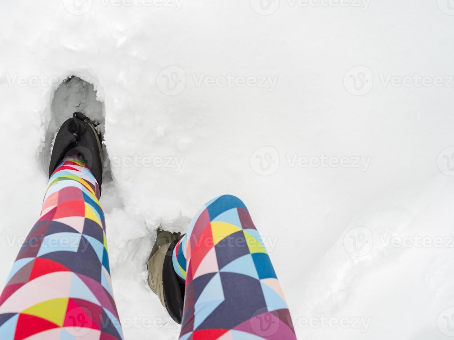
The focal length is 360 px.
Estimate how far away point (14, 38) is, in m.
0.924
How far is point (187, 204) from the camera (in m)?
0.933
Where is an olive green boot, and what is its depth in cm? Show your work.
Location: (165, 274)
Edge pixels: (159, 228), (178, 323)
Span in pixels = sqrt((178 - 159)^2 + (323 - 228)^2) = 97 px
Actual span ≈ 23.0 cm
Depth = focal length * actual span / span in pixels = 360 * 23.0 / 97 = 85.4 cm
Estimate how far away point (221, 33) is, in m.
0.877
